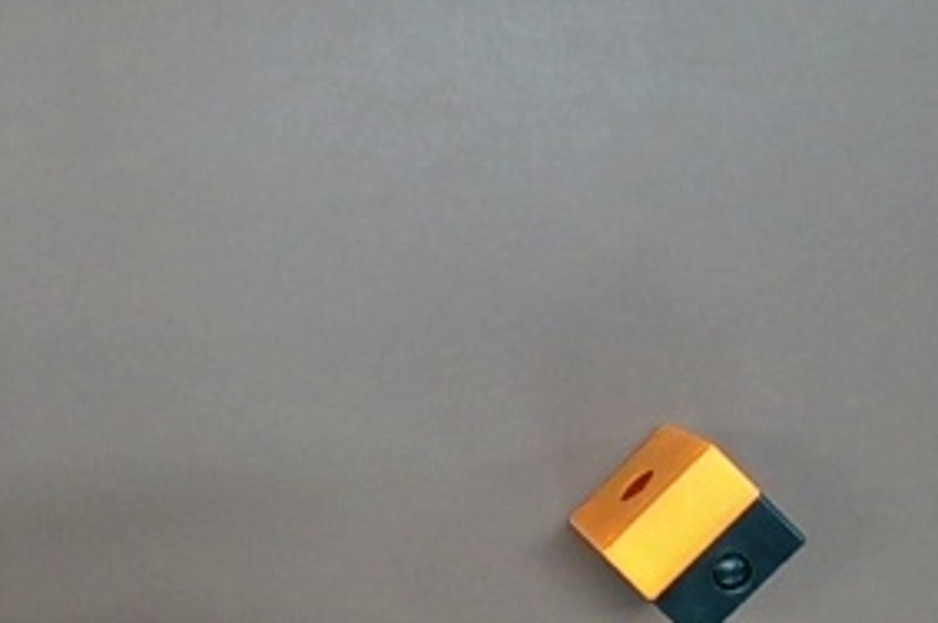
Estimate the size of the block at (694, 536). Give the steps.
True size ≈ 8.8 cm
Edges: (622, 464), (751, 593)
Apparent size = √((751 - 622)² + (593 - 464)²) = 182 px
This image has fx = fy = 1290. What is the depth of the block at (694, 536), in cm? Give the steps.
Depth = focal length · true size / apparent size = 1290 · 8.8 / 182 = 62.4 cm
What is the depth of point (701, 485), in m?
0.583
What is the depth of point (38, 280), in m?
0.648
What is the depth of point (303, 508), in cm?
66.1
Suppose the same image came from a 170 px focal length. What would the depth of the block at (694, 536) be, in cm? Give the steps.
Depth = focal length · true size / apparent size = 170 · 8.8 / 182 = 8.2 cm
